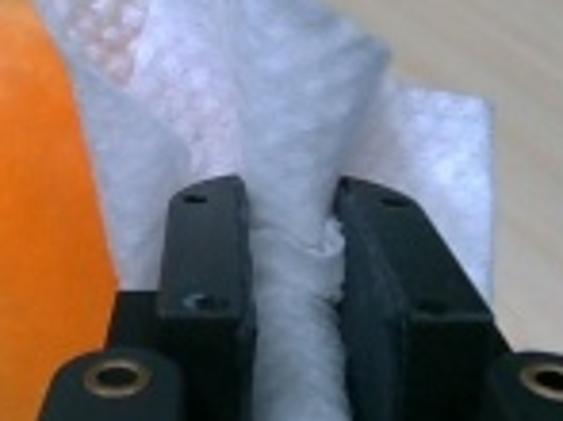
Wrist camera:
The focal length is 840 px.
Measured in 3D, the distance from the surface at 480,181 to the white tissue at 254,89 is 44 millimetres.
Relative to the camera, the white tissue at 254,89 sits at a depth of 117 millimetres.
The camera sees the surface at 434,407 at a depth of 76 millimetres.
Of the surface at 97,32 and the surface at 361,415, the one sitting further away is the surface at 97,32.
